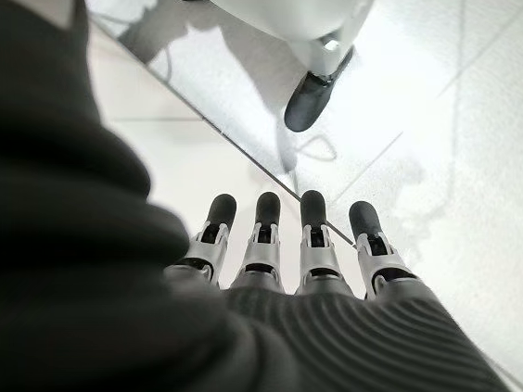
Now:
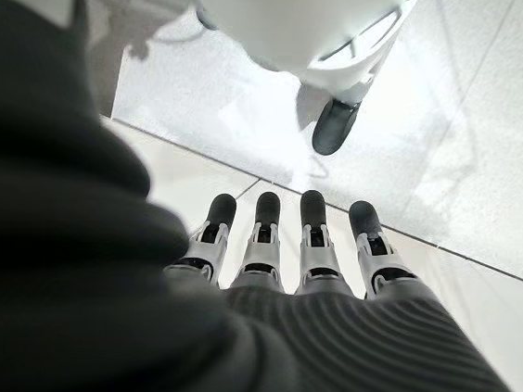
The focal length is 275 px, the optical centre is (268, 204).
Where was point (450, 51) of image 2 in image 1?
[423, 58]
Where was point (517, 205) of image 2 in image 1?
[433, 227]
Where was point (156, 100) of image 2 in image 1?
[130, 4]
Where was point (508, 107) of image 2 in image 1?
[456, 132]
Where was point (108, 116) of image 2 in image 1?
hidden
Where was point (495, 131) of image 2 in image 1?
[437, 151]
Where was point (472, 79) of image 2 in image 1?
[434, 93]
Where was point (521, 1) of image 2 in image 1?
[505, 31]
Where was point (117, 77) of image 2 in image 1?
out of view
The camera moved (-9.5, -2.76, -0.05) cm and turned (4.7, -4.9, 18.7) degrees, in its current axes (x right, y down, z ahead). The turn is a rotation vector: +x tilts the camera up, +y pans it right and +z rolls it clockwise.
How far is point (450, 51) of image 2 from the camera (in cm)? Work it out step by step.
Same point in image 1: (423, 58)
Lens distortion: small
With the camera's turn undone = (423, 58) rotated by (-4.7, 4.9, -18.7) degrees = (394, 35)
Shift in x = 394 − 450 = -56 px
Pixels from centre = 394 − 268 = 126 px
Depth = (focal length × move right − pixels from centre × move ahead) ÷ shift = (275 × (-9.5) − 126 × (-0.05)) ÷ (-56) = (-2612.5 − (-6.3)) ÷ (-56) = -2606.2 ÷ (-56) = 46.5 cm
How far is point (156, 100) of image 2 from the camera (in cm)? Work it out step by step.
Same point in image 1: (130, 4)
Lens distortion: small
With the camera's turn undone = (130, 4) rotated by (-4.7, 4.9, -18.7) degrees = (116, 89)
Shift in x = 116 − 156 = -40 px
Pixels from centre = 116 − 268 = -152 px
Depth = (focal length × move right − pixels from centre × move ahead) ÷ shift = (275 × (-9.5) − (-152) × (-0.05)) ÷ (-40) = (-2612.5 − 7.6) ÷ (-40) = -2620.1 ÷ (-40) = 65.5 cm
